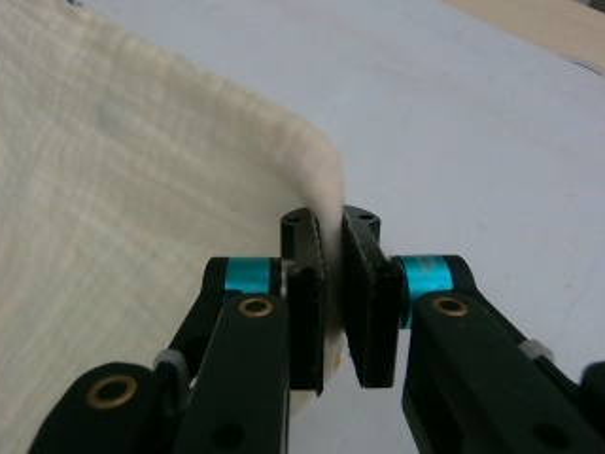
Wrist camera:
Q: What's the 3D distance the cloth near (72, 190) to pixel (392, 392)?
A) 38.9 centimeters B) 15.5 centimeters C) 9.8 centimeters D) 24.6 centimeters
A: B)
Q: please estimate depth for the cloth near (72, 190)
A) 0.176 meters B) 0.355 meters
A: A)
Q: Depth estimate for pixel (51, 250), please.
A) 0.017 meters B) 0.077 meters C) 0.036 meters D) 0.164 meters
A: D)
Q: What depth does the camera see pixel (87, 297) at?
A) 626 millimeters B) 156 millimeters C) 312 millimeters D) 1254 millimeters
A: B)
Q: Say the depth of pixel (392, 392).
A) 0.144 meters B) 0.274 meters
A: A)
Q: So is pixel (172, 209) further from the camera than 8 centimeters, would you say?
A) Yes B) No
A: A)
